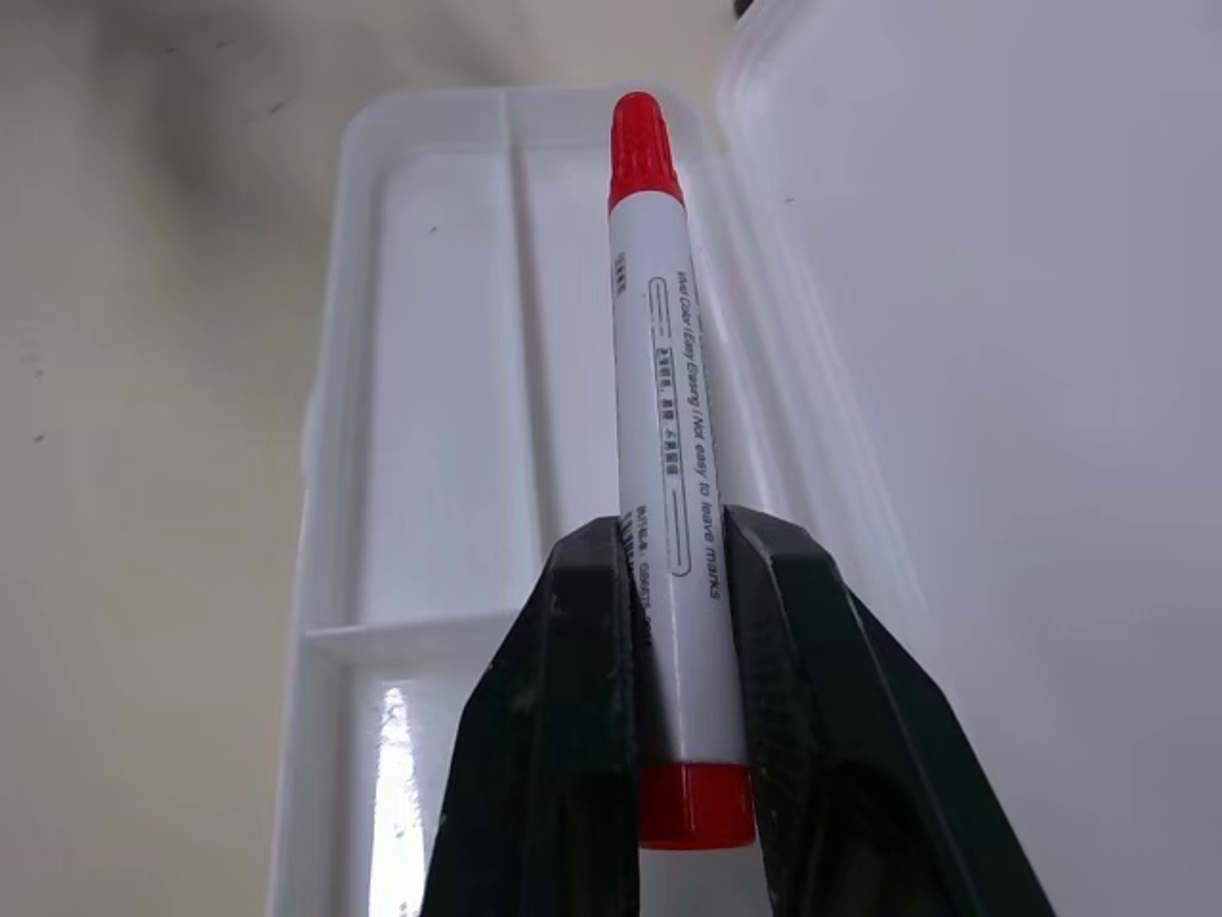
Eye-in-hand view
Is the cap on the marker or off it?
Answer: The cap is on the marker.
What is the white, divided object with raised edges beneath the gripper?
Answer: A plastic tray with compartments
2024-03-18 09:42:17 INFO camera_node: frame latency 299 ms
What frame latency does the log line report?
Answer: 299 ms
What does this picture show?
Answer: A black gripper holds a white marker with a red cap and red end above a white plastic tray with compartments.
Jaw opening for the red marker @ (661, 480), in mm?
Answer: About 12 mm.
